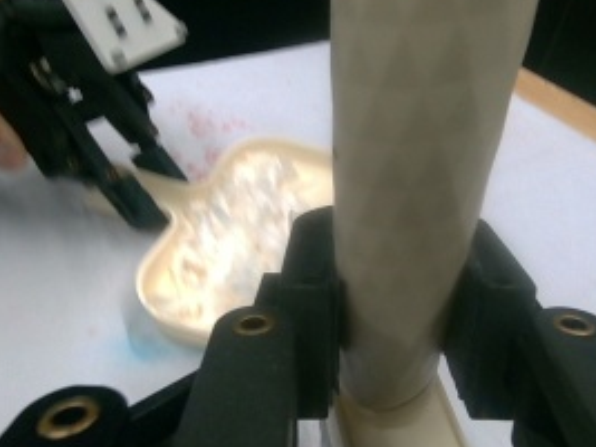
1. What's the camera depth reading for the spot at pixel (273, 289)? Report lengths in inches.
3.3 inches
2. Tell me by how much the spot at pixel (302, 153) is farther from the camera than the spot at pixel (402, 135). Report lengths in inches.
11.1 inches
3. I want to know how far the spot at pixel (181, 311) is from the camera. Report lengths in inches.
10.6 inches
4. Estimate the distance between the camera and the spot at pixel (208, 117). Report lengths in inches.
16.6 inches
